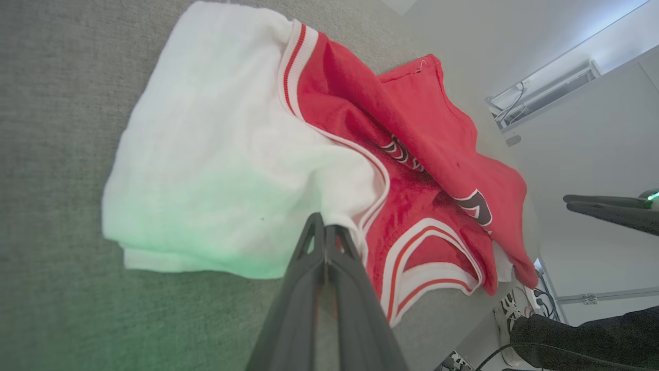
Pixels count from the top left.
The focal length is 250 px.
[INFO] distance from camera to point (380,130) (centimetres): 19.2
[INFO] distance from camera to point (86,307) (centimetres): 8.6
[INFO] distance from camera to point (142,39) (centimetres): 12.5
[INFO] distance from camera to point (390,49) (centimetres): 28.3
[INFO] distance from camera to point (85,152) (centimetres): 9.7
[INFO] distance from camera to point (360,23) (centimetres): 26.4
